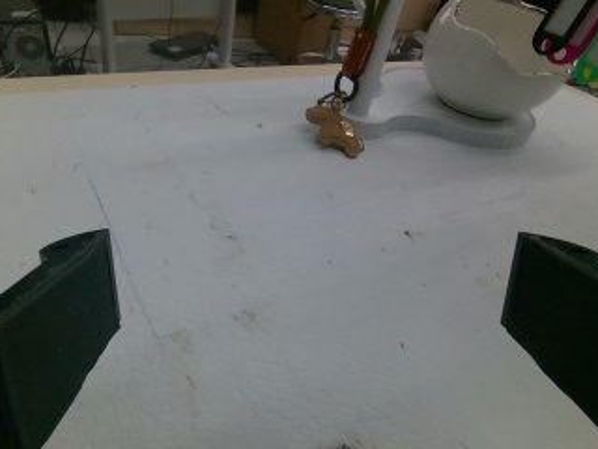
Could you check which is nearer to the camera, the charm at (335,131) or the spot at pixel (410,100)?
The charm at (335,131)

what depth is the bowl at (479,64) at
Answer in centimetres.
Roughly 36.8 centimetres

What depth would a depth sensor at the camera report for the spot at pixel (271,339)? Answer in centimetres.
Roughly 18.6 centimetres

